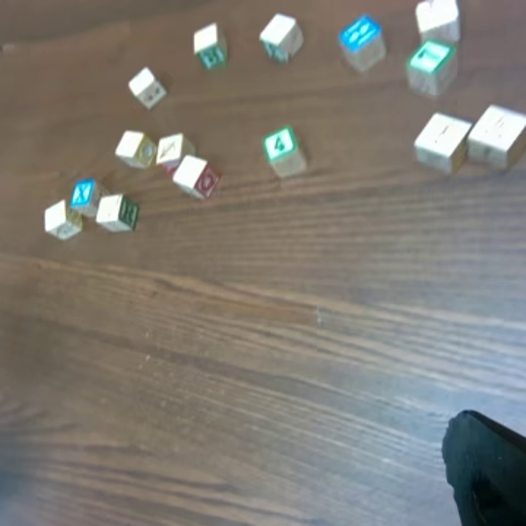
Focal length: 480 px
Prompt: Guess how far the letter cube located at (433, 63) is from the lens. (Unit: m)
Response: 0.384

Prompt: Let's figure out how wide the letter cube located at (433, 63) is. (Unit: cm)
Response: 4.2

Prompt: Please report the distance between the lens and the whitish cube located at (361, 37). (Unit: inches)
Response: 16.9

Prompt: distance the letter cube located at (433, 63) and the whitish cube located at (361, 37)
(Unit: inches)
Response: 3.0

